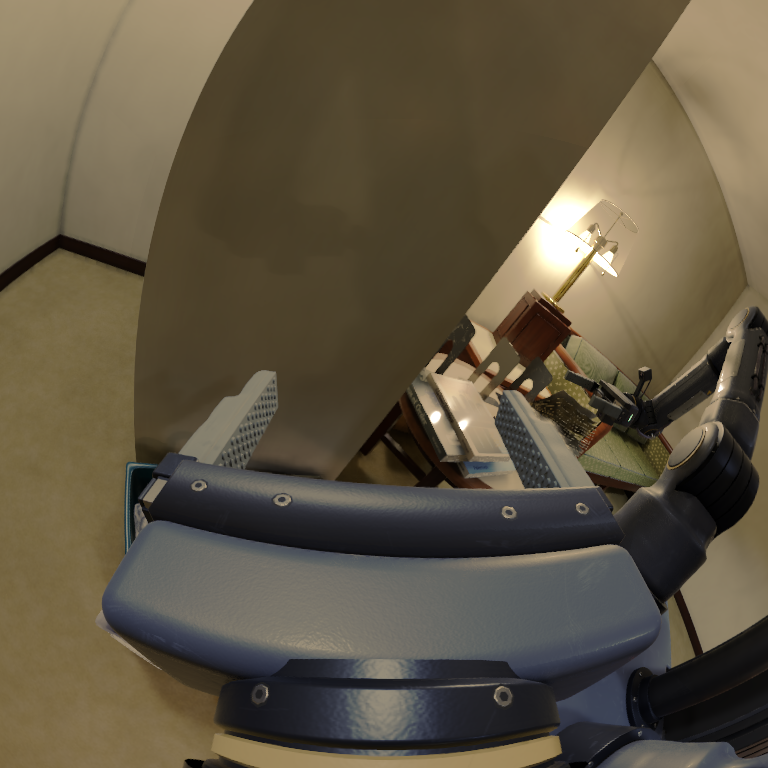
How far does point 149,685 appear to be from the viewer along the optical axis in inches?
15.45

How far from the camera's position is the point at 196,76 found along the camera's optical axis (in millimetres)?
787

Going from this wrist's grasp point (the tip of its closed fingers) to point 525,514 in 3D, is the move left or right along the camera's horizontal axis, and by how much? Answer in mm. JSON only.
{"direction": "right", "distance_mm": 30}

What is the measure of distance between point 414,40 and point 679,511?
59.8cm

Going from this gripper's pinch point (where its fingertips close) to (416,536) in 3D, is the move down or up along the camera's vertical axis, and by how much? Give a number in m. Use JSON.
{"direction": "down", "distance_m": 0.023}

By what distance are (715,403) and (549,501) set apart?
46.1 centimetres

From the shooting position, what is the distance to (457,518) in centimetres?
6.8

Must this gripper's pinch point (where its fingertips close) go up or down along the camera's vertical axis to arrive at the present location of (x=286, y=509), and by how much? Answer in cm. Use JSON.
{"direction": "down", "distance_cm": 1.9}

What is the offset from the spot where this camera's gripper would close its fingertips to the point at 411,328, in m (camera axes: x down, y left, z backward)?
(-0.092, -0.040, -0.348)

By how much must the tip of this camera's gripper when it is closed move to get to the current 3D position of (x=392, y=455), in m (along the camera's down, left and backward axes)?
(0.291, -0.033, -1.225)

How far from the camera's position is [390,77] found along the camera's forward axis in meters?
0.272

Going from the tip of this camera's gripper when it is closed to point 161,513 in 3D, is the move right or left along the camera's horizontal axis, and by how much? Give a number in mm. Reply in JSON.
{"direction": "left", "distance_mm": 50}

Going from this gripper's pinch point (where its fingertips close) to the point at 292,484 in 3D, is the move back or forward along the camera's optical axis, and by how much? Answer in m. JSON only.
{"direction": "back", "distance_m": 0.091}

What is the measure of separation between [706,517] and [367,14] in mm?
669

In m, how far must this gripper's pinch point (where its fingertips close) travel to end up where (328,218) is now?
0.315

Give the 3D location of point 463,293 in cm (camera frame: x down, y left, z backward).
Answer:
(-13.5, -11.8, -48.1)

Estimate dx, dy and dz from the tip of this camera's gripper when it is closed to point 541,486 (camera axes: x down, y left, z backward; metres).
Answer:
(0.030, -0.055, 0.054)

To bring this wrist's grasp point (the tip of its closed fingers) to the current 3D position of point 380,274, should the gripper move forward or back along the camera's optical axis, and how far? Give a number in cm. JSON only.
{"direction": "forward", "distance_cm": 28.2}

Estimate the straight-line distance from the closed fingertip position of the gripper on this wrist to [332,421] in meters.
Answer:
0.476

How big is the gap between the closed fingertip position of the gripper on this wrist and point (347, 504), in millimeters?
97
